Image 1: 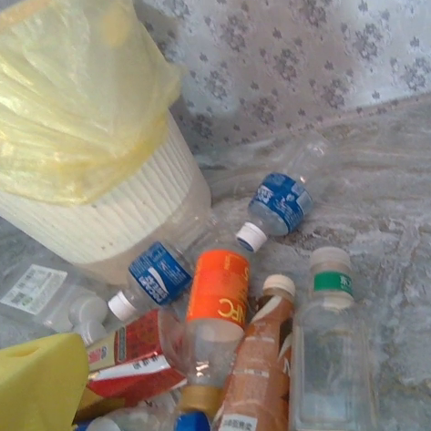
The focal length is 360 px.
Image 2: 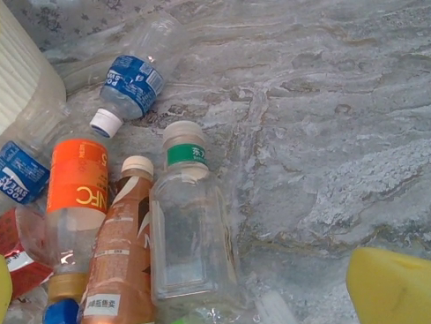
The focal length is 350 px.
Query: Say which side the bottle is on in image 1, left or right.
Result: Right.
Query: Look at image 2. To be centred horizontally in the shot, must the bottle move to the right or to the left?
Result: Right.
